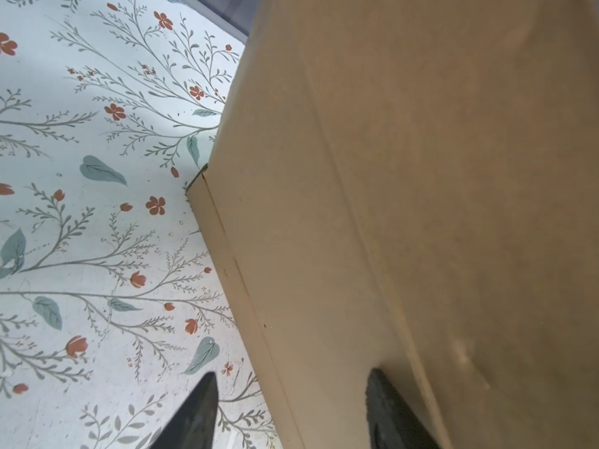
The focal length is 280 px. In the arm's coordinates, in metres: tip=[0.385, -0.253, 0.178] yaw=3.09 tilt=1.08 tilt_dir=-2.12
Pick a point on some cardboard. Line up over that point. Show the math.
Cardboard: at (428, 197)
Spot straight below the gripper: (138, 376)
Offset right in the image: about -0.008 m, ignoring height (the point only appears right of the landing spot because of the viewpoint)
Offset up in the image: about 0.041 m
Image right, in the arm's axes = (cos(yaw), sin(yaw)) = (cos(3.09), sin(3.09)) = (-0.999, 0.052)
Image up, in the arm's axes = (-sin(yaw), cos(yaw)) = (-0.052, -0.999)
Move = offset right * image right + offset up * image up = -0.008 * (-0.999, 0.052) + 0.041 * (-0.052, -0.999) = (0.006, -0.041) m
Target = tip + move = (0.385, -0.253) + (0.006, -0.041) = (0.391, -0.294) m
Distance to move = sqrt(0.006^2 + (-0.041)^2) = 0.041 m
Lined up to begin with (within 0.02 m)? 0.041 >= 0.02, so no
